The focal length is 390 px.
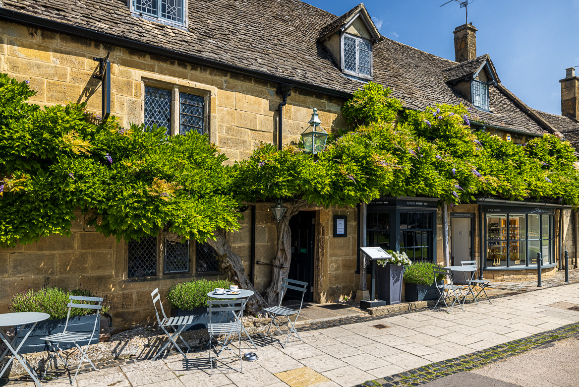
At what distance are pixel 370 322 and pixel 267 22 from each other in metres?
8.75

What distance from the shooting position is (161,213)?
20.8 ft

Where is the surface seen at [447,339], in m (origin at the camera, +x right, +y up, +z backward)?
(2.94, -2.71, -7.32)

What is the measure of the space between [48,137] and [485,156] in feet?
39.6

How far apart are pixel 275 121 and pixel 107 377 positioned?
6.48m

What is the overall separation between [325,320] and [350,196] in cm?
276

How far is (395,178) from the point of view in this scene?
909 centimetres

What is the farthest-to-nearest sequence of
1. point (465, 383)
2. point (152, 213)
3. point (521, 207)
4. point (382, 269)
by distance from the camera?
1. point (521, 207)
2. point (382, 269)
3. point (152, 213)
4. point (465, 383)

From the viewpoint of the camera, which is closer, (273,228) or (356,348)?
(356,348)

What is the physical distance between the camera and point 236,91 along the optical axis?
916cm

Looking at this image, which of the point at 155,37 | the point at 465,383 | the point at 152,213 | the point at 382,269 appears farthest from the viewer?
the point at 382,269

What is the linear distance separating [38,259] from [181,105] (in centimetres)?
403

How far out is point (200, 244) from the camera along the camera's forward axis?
8.63 meters

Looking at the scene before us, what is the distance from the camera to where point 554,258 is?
15.9 m

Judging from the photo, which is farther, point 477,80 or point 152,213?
point 477,80

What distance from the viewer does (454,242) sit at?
15.2m

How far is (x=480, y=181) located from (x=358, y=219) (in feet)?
13.2

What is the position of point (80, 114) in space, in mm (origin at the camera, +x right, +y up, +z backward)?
(-3341, 1253, -6301)

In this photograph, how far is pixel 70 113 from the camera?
6141 millimetres

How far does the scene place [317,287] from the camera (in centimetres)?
1041

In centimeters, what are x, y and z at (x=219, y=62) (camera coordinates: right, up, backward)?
(-152, 285, -861)

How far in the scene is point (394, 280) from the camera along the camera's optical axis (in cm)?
972
